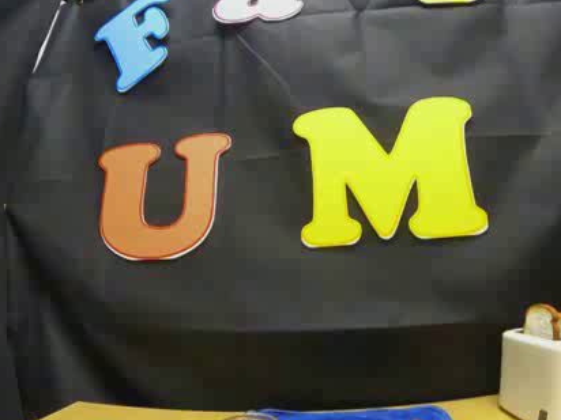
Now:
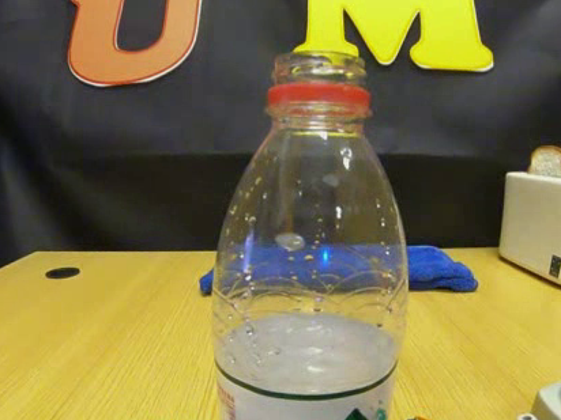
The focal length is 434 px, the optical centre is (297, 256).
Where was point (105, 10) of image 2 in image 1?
[131, 179]
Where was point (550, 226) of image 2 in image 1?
[538, 384]
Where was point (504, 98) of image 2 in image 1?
[500, 256]
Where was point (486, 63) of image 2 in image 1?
[481, 225]
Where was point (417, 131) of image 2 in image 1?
[418, 301]
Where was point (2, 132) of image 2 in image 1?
[43, 289]
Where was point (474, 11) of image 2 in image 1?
[468, 169]
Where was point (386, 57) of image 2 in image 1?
[386, 231]
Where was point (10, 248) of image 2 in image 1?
[55, 399]
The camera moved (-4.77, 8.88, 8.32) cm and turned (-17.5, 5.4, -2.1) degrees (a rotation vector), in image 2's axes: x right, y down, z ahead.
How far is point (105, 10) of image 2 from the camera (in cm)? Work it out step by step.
In image 1: (131, 179)
Lens distortion: too large to triangulate
Depth by eye ≈ 61.7 cm
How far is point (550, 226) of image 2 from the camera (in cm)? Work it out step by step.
In image 1: (538, 384)
Lens distortion: too large to triangulate
Depth by eye ≈ 48.7 cm
